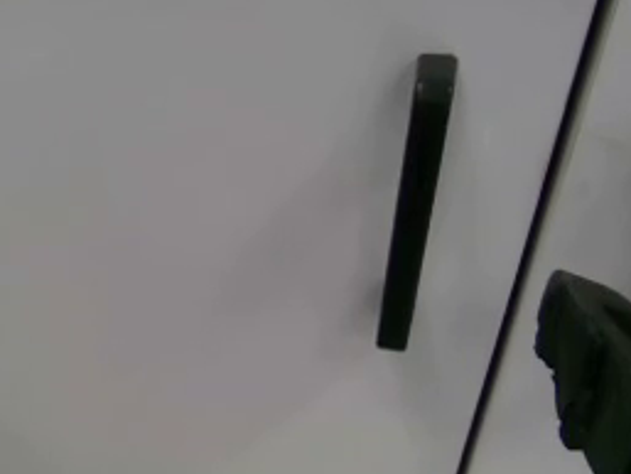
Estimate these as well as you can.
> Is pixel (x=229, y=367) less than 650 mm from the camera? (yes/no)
yes
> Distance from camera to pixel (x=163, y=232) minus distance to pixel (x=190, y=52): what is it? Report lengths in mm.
It's 40 mm farther away.
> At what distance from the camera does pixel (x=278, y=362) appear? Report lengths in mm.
About 322 mm from the camera.
